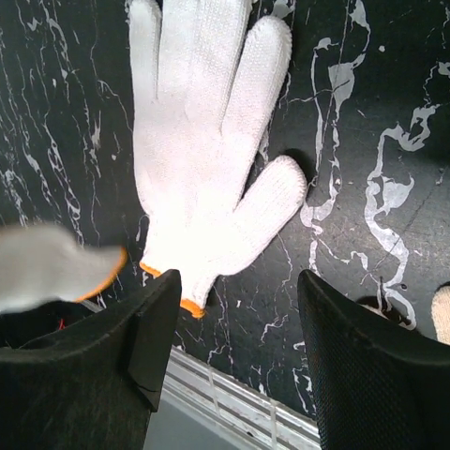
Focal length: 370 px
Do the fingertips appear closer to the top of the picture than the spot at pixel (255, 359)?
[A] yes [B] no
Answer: A
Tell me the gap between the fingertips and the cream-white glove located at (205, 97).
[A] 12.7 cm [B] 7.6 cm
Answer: A
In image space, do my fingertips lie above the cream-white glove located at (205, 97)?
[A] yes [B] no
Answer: B
